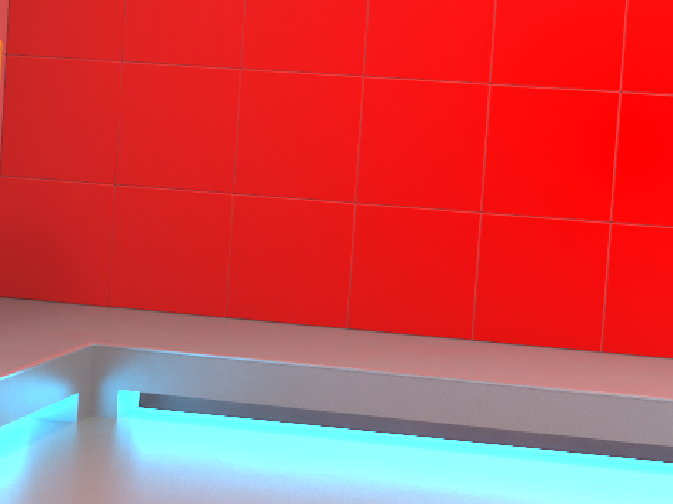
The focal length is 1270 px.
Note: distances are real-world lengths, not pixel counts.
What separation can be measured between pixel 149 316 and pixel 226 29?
1.18 metres

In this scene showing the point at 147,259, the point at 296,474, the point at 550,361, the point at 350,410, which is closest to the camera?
the point at 296,474

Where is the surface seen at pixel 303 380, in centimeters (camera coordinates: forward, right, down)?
(427, -11, 43)

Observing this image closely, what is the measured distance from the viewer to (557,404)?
4.08 meters

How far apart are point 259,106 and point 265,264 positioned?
0.63 m

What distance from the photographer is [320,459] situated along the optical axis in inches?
159

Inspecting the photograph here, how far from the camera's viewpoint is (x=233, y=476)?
12.5 feet

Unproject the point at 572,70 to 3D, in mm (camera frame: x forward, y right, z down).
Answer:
(4758, 898, -692)

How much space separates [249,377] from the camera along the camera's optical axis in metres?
4.31

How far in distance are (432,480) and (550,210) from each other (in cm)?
139

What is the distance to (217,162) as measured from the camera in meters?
5.11

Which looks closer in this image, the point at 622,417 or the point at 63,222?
the point at 622,417

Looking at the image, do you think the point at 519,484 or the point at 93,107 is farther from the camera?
the point at 93,107

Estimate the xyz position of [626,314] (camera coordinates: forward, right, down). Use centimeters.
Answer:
(479, 111, 24)

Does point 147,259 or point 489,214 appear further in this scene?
point 147,259

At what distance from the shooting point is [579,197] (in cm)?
479

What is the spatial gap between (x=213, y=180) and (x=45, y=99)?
79 centimetres

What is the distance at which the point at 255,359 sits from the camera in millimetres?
4297

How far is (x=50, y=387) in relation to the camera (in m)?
4.13

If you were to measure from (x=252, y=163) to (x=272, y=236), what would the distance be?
11.9 inches

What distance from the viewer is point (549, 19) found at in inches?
187

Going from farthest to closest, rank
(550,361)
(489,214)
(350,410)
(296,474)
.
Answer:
(489,214) → (550,361) → (350,410) → (296,474)

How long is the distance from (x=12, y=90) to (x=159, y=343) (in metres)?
1.44
